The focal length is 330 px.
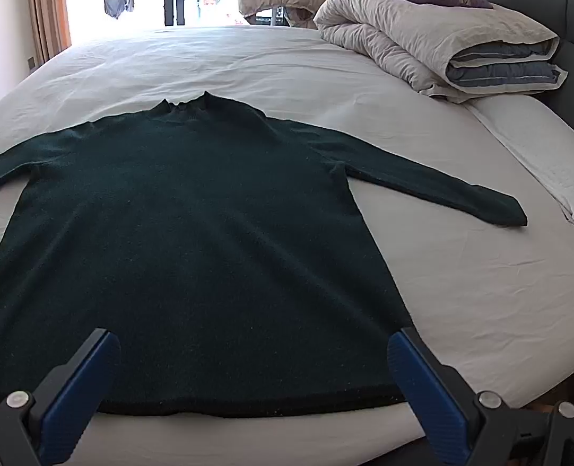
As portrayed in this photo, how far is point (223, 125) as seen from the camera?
532 millimetres

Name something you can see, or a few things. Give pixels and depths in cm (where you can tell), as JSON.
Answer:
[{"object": "flat white pillow", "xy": [571, 176]}, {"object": "rolled quilt", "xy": [438, 43], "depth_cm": 74.3}]

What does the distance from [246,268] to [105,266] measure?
0.15m

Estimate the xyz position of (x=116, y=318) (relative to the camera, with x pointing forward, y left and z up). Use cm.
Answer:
(25.6, 15.0, -7.7)

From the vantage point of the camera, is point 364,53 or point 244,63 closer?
point 244,63

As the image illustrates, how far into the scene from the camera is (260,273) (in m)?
0.32

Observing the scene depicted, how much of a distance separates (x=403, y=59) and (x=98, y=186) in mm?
961

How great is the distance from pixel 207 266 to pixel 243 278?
3.8cm

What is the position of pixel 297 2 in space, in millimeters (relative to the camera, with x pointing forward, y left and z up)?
(1734, -112, 1481)

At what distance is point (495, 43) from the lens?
74.3cm

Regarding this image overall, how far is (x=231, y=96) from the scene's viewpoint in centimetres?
63.8

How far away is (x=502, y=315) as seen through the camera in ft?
1.07

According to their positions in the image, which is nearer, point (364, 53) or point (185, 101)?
point (185, 101)

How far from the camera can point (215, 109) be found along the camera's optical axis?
0.56m

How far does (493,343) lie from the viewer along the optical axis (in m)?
0.30

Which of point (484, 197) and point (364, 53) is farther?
point (364, 53)

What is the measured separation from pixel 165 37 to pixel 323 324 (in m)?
1.23

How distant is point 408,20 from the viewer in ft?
2.65
